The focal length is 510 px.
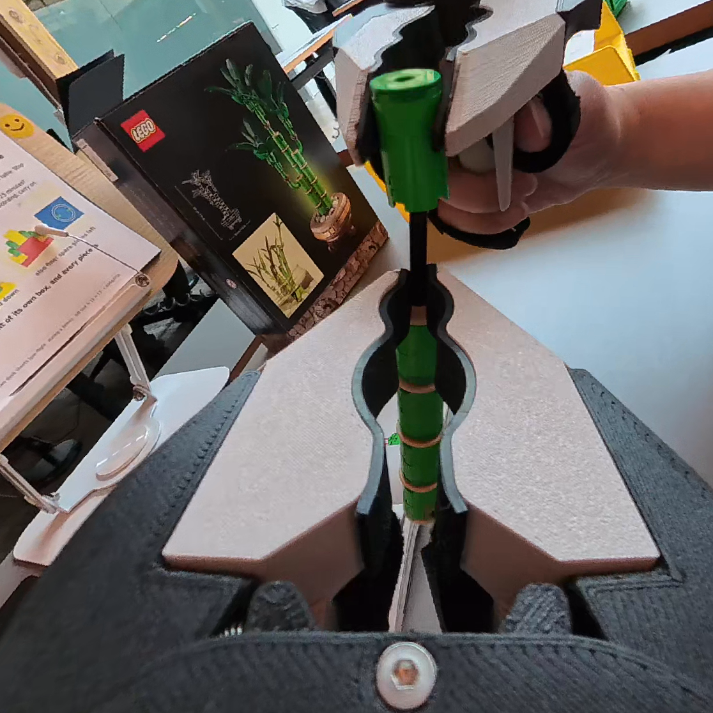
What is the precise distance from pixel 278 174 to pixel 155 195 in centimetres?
12.0

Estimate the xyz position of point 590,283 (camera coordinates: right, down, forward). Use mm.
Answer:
(181, -57, 371)

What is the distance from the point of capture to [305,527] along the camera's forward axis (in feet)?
0.234

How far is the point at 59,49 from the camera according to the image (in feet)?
9.280

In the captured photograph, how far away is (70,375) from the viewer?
45.8 cm

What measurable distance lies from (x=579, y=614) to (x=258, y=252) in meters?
0.474

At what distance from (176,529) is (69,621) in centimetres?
1.4

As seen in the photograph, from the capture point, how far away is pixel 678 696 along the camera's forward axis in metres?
0.048

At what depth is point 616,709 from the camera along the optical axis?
4.8cm

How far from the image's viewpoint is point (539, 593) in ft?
0.196

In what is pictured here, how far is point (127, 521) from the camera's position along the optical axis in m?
0.076

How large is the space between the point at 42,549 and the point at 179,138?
15.66 inches

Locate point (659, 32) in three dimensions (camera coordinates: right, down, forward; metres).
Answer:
(0.405, -0.432, 0.605)

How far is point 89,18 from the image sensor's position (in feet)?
14.549

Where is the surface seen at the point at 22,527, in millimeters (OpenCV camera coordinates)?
(-1261, 642, 2246)

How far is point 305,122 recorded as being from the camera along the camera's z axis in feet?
1.745
